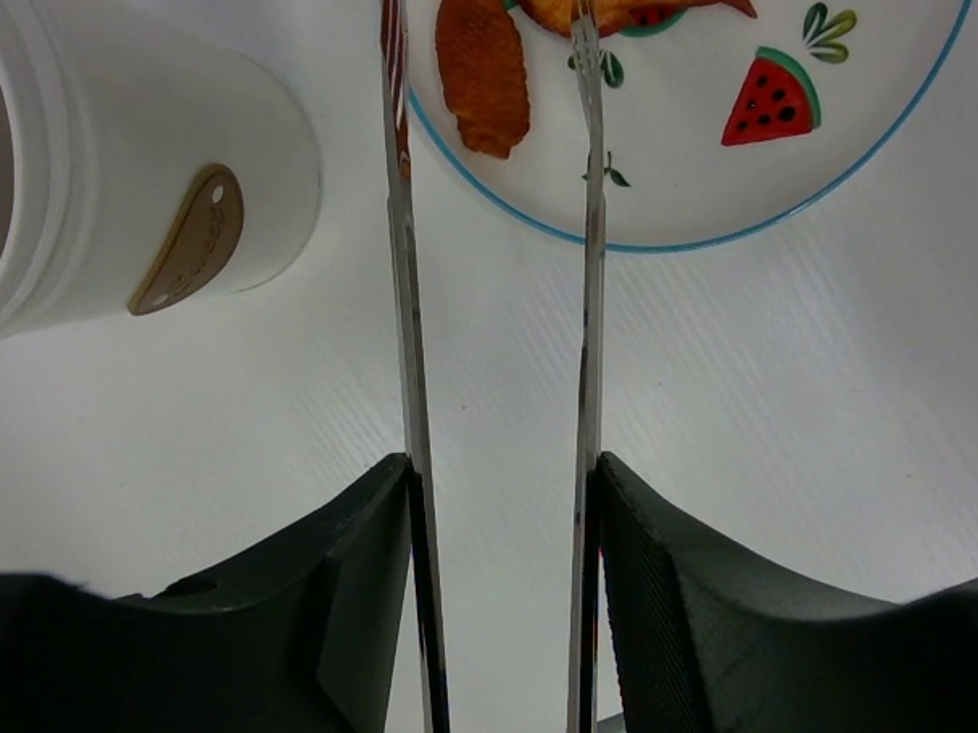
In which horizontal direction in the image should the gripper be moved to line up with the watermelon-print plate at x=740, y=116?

Right.

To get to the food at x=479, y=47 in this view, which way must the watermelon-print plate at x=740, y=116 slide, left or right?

Left.

